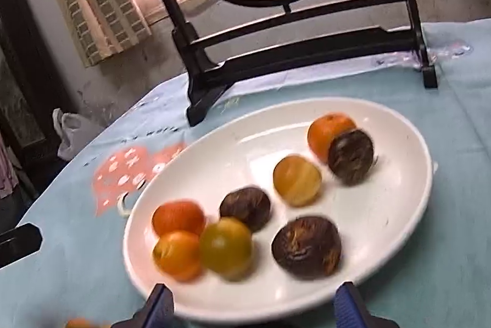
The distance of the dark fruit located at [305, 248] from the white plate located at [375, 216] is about 6.6 cm.
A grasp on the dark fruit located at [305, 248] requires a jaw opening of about 4.4 cm.
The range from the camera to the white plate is 22.9 cm.
